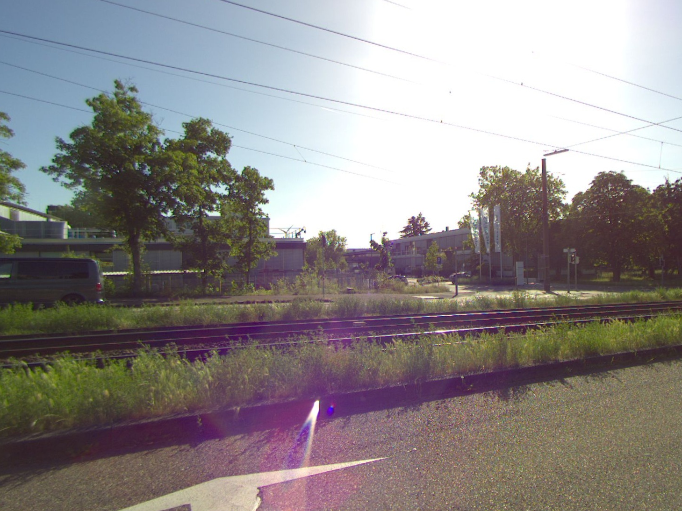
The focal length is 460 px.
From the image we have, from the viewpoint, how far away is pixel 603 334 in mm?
7290

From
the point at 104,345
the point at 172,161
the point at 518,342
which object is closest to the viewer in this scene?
the point at 518,342

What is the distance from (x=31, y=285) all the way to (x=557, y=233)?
53187 millimetres

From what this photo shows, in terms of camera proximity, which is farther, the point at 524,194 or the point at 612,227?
the point at 524,194

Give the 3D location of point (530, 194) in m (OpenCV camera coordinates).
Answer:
(27.64, -8.59, 65.04)

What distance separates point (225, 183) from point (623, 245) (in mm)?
43208

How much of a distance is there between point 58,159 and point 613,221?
165 ft

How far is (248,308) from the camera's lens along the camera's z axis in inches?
495

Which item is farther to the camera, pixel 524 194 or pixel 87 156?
pixel 524 194

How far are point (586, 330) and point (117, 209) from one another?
2150cm

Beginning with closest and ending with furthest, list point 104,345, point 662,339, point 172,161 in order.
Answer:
point 662,339
point 104,345
point 172,161

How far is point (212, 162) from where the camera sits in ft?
97.1

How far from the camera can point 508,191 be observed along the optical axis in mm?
67037

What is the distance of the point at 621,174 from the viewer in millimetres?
52643

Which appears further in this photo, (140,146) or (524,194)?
(524,194)

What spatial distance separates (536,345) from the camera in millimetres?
6511

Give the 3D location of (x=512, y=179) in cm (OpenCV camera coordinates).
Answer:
(2548, -1091, 6670)

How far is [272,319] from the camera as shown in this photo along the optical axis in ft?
40.5

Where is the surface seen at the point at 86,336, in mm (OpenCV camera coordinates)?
(-5248, 1614, 9975)

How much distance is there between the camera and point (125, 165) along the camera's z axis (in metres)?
20.8

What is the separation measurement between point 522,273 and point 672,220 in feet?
60.5

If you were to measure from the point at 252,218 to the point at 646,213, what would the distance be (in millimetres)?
44368

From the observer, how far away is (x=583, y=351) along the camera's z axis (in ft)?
21.8
